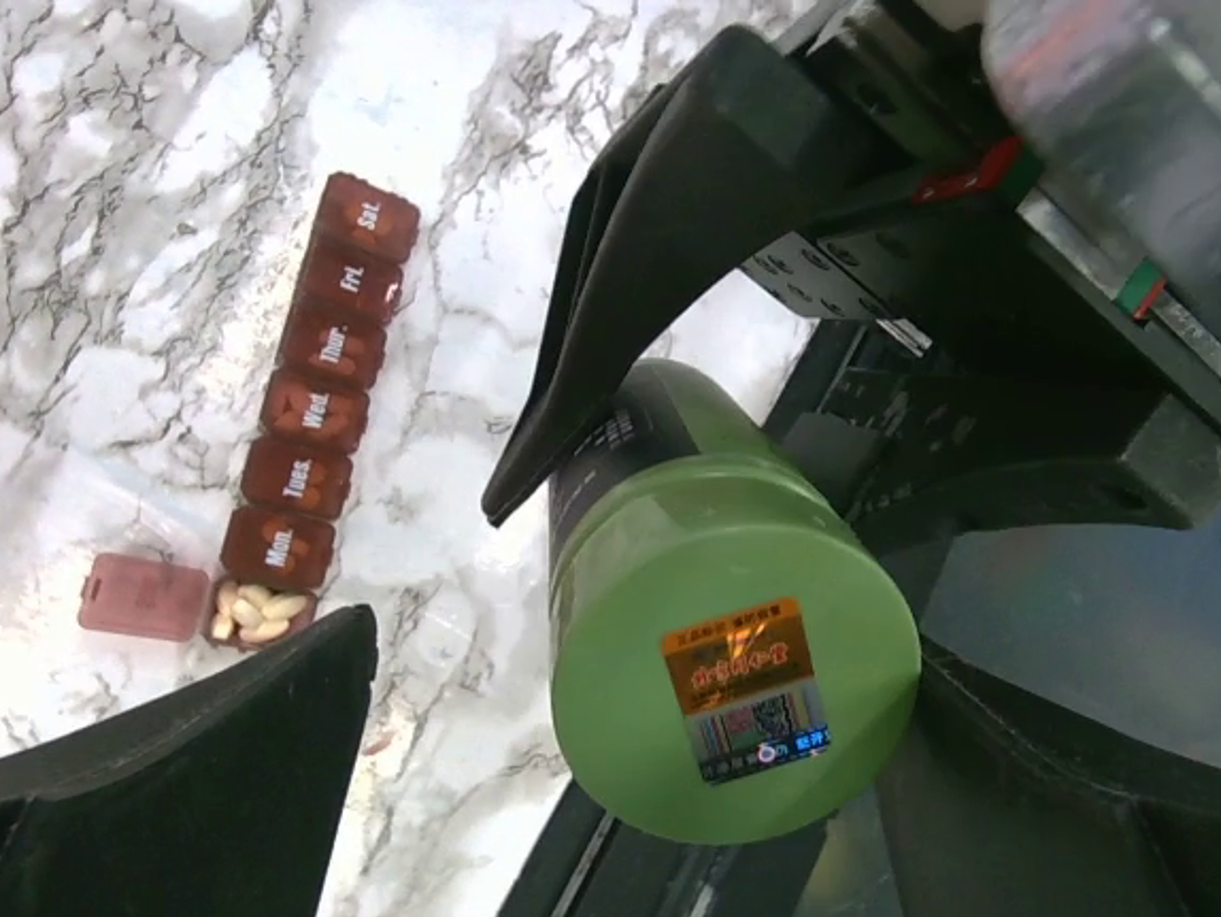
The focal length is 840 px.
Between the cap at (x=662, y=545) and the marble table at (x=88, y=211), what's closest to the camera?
cap

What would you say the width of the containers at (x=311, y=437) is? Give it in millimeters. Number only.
24

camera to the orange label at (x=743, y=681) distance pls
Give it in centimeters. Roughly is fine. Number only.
11

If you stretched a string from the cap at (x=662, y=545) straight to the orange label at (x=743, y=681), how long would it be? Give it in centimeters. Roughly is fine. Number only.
2

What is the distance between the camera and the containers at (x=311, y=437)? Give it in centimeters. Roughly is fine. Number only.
34

